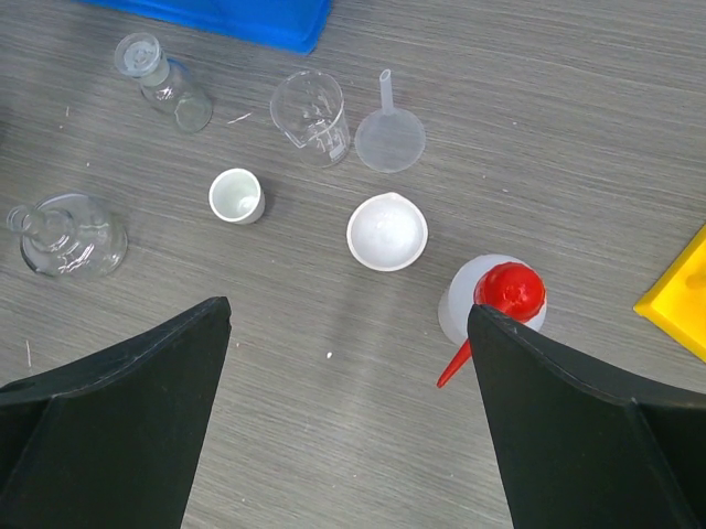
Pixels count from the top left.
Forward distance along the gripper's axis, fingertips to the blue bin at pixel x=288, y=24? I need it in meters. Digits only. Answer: 0.374
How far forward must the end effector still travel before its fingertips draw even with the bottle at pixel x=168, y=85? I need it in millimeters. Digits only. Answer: 262
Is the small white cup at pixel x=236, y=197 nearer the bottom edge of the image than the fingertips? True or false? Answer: False.
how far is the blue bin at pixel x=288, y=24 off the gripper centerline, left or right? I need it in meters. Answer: 0.065 to the left
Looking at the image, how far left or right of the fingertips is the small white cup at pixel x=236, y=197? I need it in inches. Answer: 4.0 to the left
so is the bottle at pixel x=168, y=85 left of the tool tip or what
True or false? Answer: True.
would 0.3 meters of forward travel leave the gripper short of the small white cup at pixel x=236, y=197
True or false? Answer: False.
